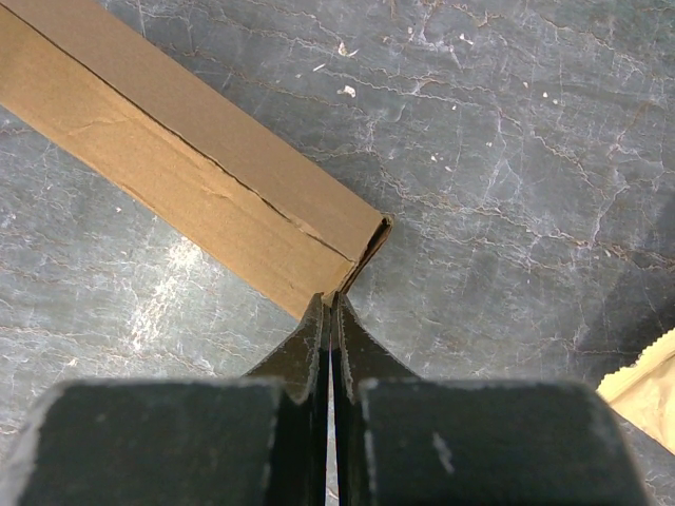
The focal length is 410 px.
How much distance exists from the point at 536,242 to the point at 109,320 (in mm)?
261

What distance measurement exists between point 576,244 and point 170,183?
22.7 centimetres

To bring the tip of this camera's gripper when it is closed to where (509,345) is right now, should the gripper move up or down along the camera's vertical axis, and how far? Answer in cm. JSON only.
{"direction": "down", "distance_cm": 3.7}

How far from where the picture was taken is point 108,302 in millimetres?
247

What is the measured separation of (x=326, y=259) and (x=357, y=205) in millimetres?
30

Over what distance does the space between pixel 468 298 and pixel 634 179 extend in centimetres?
12.3

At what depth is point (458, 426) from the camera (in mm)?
32

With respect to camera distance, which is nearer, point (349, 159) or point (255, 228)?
point (255, 228)

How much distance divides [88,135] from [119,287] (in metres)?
0.106

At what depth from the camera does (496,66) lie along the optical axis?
0.803ft

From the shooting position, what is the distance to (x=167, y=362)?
247mm

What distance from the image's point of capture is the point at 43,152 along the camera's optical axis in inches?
9.68

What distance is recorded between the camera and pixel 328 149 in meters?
0.246

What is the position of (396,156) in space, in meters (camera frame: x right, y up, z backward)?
(0.036, 0.058, -0.246)

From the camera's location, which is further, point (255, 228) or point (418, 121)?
point (418, 121)

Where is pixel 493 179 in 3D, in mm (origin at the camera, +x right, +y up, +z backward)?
(94, 44, -246)

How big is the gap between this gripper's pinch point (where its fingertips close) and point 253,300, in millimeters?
108

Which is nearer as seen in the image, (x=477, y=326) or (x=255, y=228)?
(x=255, y=228)

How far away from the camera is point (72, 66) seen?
164 millimetres

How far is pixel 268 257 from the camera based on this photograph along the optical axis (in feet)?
0.544

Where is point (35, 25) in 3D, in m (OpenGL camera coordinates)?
(-0.118, 0.089, -0.160)

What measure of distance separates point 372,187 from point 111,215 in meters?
0.158

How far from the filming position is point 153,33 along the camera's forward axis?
245mm

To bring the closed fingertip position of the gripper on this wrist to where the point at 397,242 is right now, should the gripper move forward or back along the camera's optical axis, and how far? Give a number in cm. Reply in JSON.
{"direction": "forward", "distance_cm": 9.7}

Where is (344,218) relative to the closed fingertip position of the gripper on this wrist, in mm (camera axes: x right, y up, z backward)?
(6, 32, -15)
